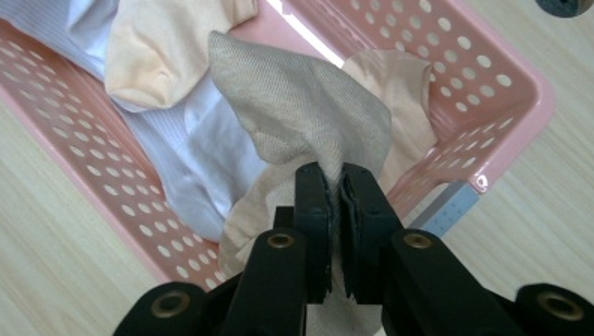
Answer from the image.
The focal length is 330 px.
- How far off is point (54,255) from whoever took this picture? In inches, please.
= 9.8
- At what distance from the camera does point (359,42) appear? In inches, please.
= 9.9
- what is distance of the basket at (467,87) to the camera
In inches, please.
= 8.1
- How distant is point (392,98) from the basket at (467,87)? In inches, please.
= 1.9
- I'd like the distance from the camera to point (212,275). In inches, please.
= 7.8
